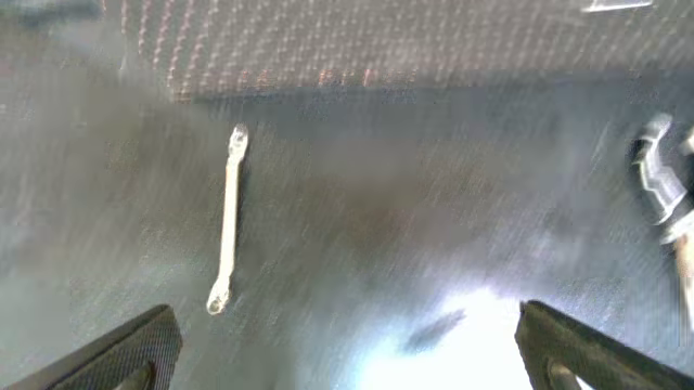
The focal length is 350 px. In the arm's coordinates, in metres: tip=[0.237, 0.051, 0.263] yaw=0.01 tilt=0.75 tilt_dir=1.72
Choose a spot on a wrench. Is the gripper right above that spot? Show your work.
Wrench: at (220, 294)
Spot straight below the gripper: (391, 305)
Offset right in the image ≈ -0.181 m
Offset up in the image ≈ 0.006 m
Image right, in the arm's axes = (cos(yaw), sin(yaw)) = (cos(0.01), sin(0.01)) = (1.000, 0.010)
Image up, in the arm's axes = (-sin(yaw), cos(yaw)) = (-0.010, 1.000)
Move = offset right × image right + offset up × image up = -0.181 × (1.000, 0.010) + 0.006 × (-0.010, 1.000) = (-0.181, 0.004) m
New position = tip + move = (0.237, 0.051) + (-0.181, 0.004) = (0.056, 0.055) m
Length of the move = √((-0.181)² + 0.004²) = 0.181 m
Lined up (within 0.02 m)? 0.181 ≥ 0.02, so no
